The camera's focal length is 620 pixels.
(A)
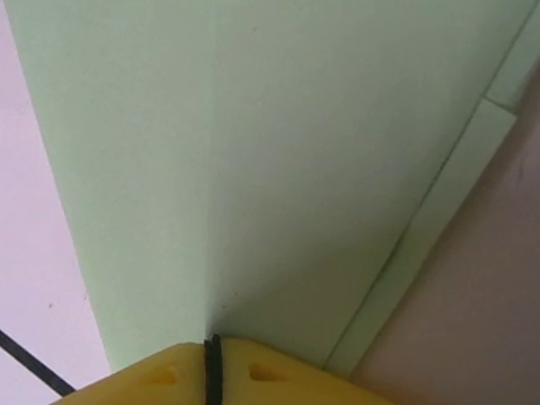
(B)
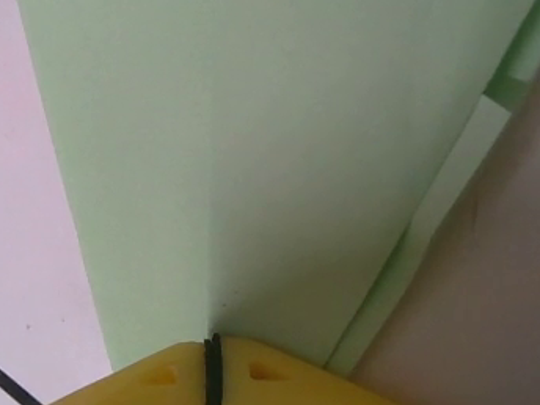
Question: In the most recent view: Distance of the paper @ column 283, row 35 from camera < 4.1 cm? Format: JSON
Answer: {"estimate": false}

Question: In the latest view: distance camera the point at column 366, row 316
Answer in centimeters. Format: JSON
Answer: {"estimate_cm": 8.4}

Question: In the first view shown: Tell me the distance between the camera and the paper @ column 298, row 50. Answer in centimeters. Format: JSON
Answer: {"estimate_cm": 7.7}

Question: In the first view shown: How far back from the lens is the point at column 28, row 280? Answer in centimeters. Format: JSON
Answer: {"estimate_cm": 11.6}

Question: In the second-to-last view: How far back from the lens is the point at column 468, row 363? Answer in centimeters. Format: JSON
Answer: {"estimate_cm": 7.8}

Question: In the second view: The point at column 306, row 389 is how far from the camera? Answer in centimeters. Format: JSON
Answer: {"estimate_cm": 7.7}

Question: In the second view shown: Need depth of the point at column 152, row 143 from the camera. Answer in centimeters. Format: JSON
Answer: {"estimate_cm": 9.4}

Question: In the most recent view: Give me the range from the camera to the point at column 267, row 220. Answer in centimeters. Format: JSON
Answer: {"estimate_cm": 8.7}

